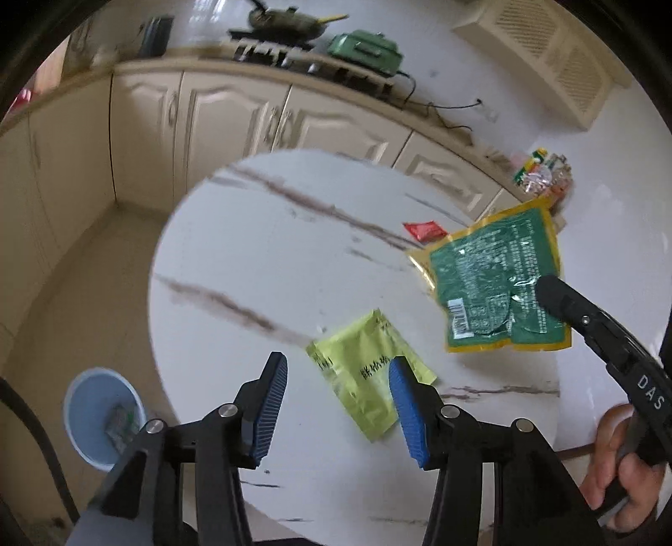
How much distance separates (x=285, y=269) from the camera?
0.801 ft

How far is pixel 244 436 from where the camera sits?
7.3cm

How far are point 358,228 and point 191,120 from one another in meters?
0.861

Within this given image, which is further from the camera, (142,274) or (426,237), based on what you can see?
(142,274)

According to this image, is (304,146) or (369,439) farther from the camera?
(304,146)

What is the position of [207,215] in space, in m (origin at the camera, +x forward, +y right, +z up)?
(0.249, -0.130, 0.081)

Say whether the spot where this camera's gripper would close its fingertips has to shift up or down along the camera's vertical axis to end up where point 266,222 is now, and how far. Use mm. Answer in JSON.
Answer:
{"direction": "up", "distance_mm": 110}

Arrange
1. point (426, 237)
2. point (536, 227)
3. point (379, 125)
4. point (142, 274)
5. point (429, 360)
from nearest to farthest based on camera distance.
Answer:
point (536, 227) < point (429, 360) < point (426, 237) < point (379, 125) < point (142, 274)

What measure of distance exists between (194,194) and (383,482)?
33.3cm

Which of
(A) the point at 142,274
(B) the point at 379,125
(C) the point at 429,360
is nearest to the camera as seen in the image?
(C) the point at 429,360

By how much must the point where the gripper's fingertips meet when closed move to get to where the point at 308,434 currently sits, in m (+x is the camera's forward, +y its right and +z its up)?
(0.032, -0.017, -0.060)

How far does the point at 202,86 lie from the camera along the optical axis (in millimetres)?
619

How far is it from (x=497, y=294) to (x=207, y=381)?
0.230 metres

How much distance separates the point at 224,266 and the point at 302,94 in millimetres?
741

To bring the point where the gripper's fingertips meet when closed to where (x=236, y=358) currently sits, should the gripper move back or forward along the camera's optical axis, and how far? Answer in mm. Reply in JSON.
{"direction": "forward", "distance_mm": 46}

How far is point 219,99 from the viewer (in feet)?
2.181

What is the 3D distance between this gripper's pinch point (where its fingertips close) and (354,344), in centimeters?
9.2

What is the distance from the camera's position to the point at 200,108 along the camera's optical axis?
68.3 cm

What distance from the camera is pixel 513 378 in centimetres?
27.0

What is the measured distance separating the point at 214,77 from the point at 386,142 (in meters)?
0.627

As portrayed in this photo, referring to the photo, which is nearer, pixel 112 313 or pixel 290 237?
pixel 290 237

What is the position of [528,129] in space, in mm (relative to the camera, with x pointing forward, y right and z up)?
(995, 1112, 933)

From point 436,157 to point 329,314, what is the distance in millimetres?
808

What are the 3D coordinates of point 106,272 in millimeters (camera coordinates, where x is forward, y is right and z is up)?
(839, -975, 88)

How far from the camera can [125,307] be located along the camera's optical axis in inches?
31.84

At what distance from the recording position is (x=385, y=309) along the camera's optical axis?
0.849 feet

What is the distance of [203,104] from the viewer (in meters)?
0.672
